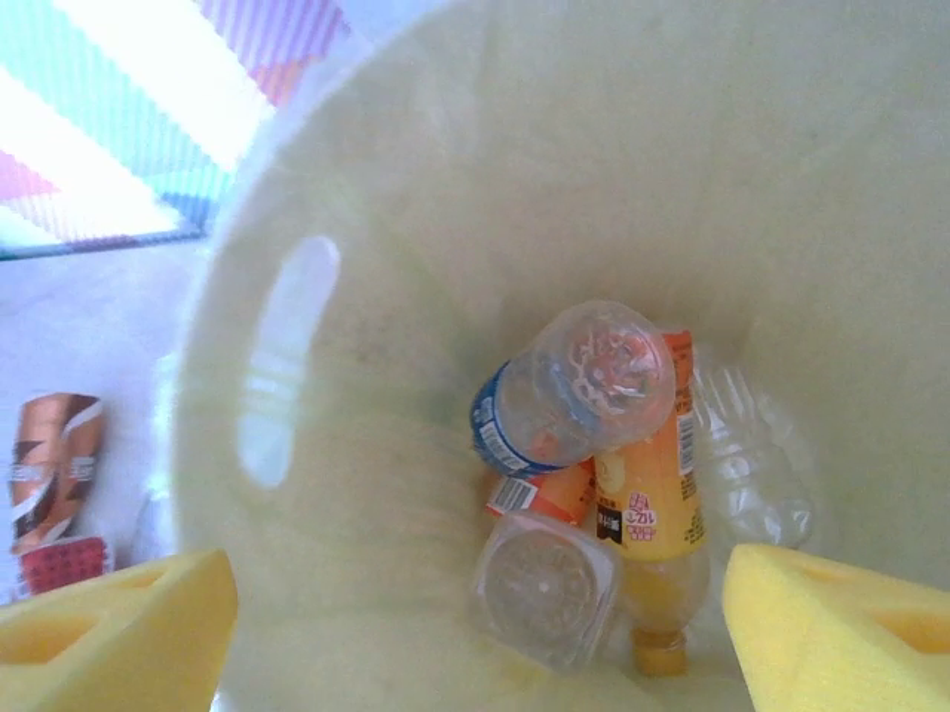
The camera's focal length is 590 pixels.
sideways alignment to the blue label at (500, 436) (millimeters; count right as positive)	14
jaw tip to the orange-labelled bottle at (649, 512) distance (millimeters)	245
the blue label at (500, 436) forward distance from tips along the approach axis (millimeters)	182
